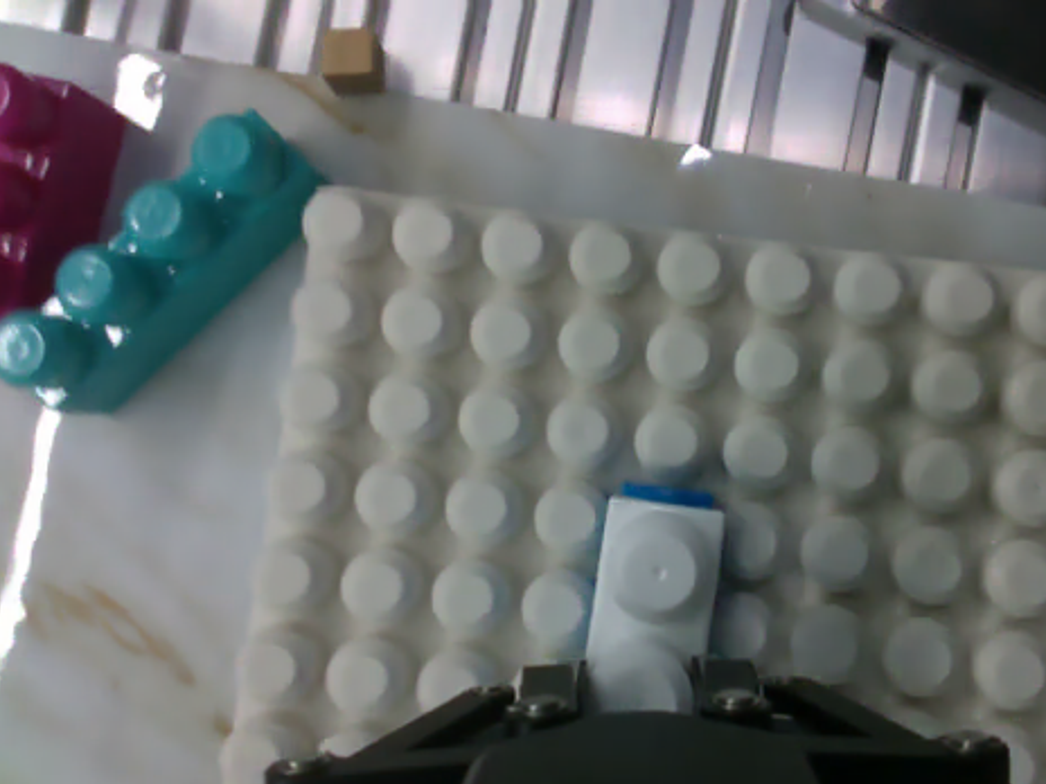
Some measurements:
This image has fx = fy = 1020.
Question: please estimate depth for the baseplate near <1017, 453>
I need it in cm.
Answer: 36.0cm

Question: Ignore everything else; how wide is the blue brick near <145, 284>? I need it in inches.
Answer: 1.8in

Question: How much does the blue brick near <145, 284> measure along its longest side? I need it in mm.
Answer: 121mm

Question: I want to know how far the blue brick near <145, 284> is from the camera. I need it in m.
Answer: 0.356m

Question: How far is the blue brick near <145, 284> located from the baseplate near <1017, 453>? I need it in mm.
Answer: 311mm

